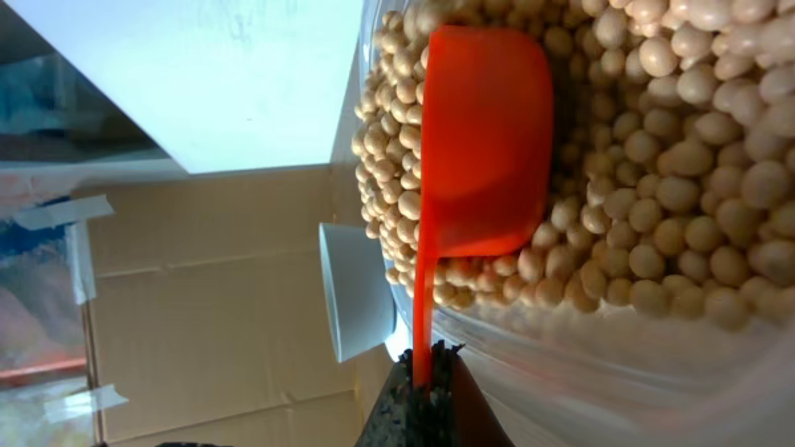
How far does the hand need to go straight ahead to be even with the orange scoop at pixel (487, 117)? Roughly 3.1 centimetres ahead of the tips.
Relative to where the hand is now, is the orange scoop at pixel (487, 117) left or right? Going by the photo, right.
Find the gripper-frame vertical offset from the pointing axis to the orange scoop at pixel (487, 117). 5.5 centimetres up.
